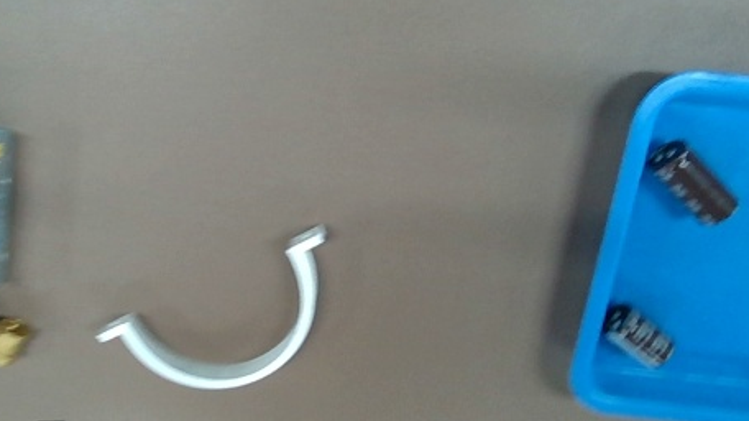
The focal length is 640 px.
| the capacitor @ (675, 161) longest visible dimension | 2.7 inches |
| width of the capacitor @ (675, 161) | 1.1 inches |
